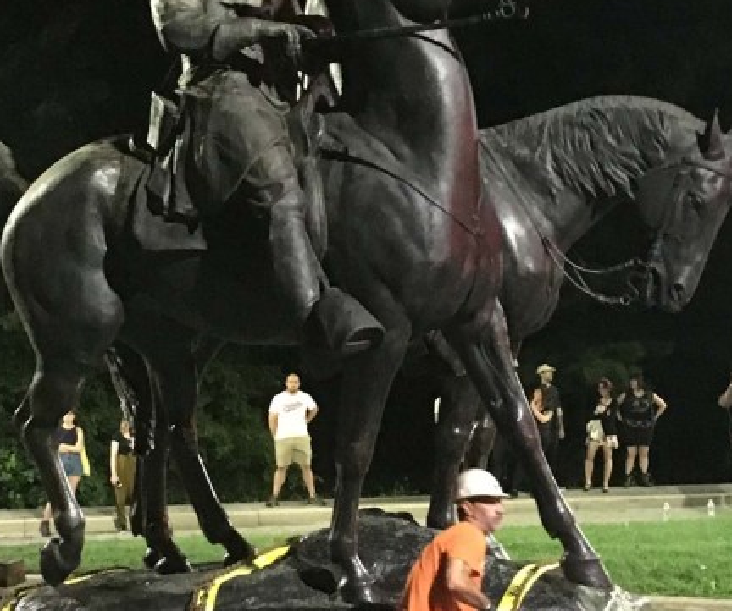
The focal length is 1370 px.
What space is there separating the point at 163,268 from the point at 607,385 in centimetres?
1293

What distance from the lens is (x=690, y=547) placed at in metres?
11.7

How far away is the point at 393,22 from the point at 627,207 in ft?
10.5

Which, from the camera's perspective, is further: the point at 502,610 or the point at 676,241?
the point at 676,241

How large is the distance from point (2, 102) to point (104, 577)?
15097 millimetres

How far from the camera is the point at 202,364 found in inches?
276

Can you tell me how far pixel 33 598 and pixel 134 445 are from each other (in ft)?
3.65

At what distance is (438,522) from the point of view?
23.3 ft

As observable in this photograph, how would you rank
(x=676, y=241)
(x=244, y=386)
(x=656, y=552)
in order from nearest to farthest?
(x=676, y=241), (x=656, y=552), (x=244, y=386)

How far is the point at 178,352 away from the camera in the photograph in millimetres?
6809

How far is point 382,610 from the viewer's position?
17.9 feet

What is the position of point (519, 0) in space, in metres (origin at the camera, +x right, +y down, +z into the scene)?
(0.65, -1.29, 5.83)

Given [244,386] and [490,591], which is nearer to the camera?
[490,591]

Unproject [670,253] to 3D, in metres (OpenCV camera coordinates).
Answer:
(1.83, -0.32, 8.36)

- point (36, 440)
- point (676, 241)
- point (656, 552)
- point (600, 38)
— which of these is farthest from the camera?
point (600, 38)

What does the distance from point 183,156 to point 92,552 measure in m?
6.87

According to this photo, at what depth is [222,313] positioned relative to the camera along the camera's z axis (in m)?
6.14

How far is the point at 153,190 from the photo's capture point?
5972 mm

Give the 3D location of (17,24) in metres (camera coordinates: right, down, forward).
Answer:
(-5.70, -4.61, 22.17)

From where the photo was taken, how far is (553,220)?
26.1ft

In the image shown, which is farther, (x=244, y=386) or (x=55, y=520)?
(x=244, y=386)

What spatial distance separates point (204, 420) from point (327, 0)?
13.1 metres

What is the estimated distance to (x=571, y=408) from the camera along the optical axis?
70.5 ft
